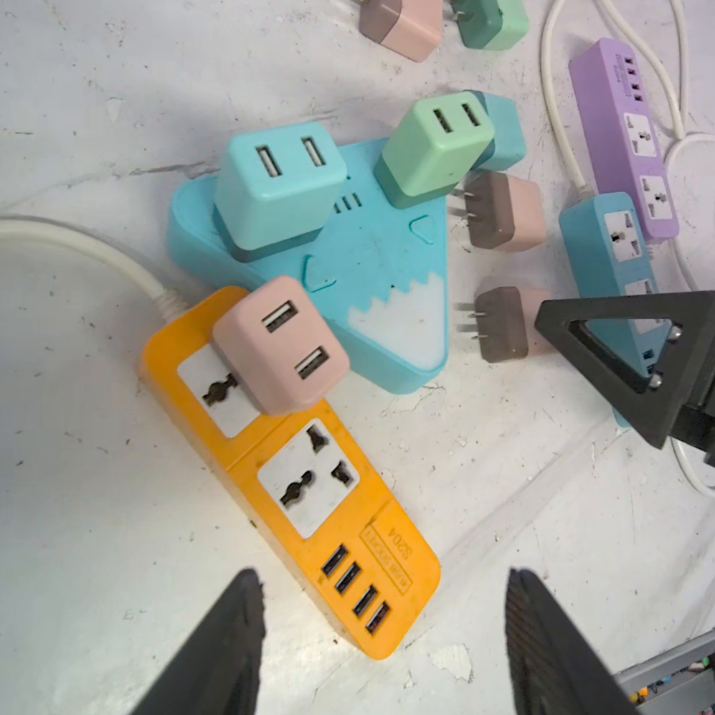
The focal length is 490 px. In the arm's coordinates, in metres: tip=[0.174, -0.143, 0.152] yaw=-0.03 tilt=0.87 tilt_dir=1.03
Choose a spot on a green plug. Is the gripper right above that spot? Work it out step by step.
Green plug: pixel (488, 6)
Spot straight below the gripper: (229, 526)
Offset right in the image ≈ 0.139 m
Offset up in the image ≈ 0.303 m
Image right, in the arm's axes = (cos(yaw), sin(yaw)) = (cos(-0.03), sin(-0.03)) = (1.000, -0.030)
Image up, in the arm's axes = (-sin(yaw), cos(yaw)) = (0.030, 1.000)
Move = offset right * image right + offset up * image up = 0.139 * (1.000, -0.030) + 0.303 * (0.030, 1.000) = (0.148, 0.299) m
Target = tip + move = (0.174, -0.143) + (0.148, 0.299) = (0.322, 0.156) m
Distance to move = sqrt(0.148^2 + 0.299^2) = 0.334 m
Lined up (within 0.02 m)? 0.334 >= 0.02, so no
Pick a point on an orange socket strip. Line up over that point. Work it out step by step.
Orange socket strip: pixel (292, 466)
Spot straight below the gripper: (229, 526)
Offset right in the image ≈ 0.017 m
Offset up in the image ≈ 0.024 m
Image right, in the arm's axes = (cos(yaw), sin(yaw)) = (cos(-0.03), sin(-0.03)) = (1.000, -0.030)
Image up, in the arm's axes = (-sin(yaw), cos(yaw)) = (0.030, 1.000)
Move = offset right * image right + offset up * image up = 0.017 * (1.000, -0.030) + 0.024 * (0.030, 1.000) = (0.018, 0.023) m
Target = tip + move = (0.174, -0.143) + (0.018, 0.023) = (0.192, -0.120) m
Distance to move = sqrt(0.018^2 + 0.023^2) = 0.029 m
Lined up already (within 0.02 m)? 0.029 >= 0.02, so no
